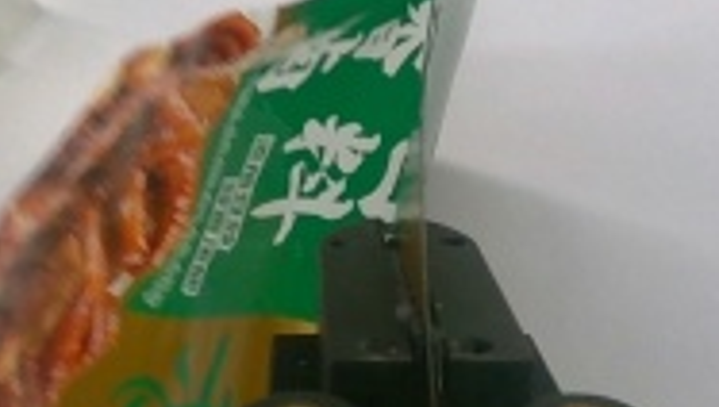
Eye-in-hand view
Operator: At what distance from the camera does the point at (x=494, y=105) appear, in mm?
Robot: The depth is 259 mm.
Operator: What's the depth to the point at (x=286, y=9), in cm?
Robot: 28.6 cm or so.
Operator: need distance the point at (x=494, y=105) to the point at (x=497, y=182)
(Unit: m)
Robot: Approximately 0.030 m.
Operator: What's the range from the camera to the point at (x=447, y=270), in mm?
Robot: About 98 mm from the camera.
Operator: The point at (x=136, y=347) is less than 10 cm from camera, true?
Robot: no
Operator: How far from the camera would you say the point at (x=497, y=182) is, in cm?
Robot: Depth: 24.1 cm.
